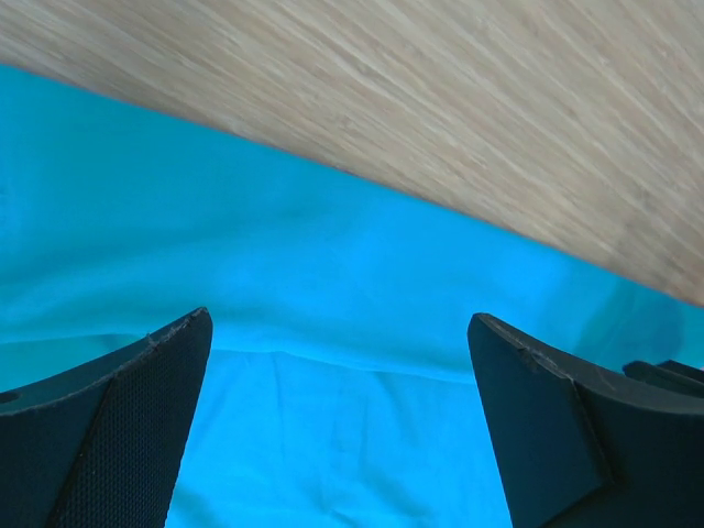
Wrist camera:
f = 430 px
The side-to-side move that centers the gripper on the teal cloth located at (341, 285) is 0.3 cm to the left.
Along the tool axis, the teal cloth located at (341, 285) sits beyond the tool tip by 9.0 cm.
